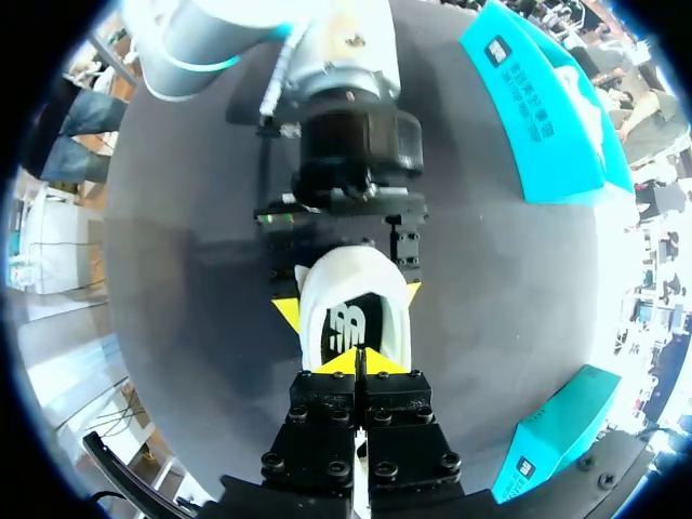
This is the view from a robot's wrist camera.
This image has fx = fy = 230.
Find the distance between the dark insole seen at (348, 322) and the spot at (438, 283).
117 mm
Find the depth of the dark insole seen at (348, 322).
185 mm
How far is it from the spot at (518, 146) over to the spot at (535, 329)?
286 mm
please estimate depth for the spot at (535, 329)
277 mm
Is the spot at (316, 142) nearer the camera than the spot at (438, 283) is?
Yes
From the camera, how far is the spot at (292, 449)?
50 mm
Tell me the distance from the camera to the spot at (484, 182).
253 mm
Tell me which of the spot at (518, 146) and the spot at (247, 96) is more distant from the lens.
The spot at (518, 146)
